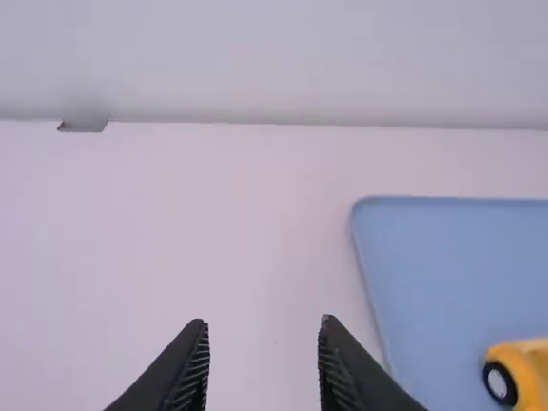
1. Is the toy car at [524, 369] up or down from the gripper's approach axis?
Down.
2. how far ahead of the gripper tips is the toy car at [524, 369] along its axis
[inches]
Around 3.9in.
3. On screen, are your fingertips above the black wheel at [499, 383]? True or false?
True.
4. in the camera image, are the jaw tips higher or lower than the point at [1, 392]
Higher.
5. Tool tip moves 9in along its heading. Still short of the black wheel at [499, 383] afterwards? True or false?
False.
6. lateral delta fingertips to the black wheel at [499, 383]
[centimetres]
16.6cm right.
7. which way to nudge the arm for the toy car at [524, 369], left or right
Right.
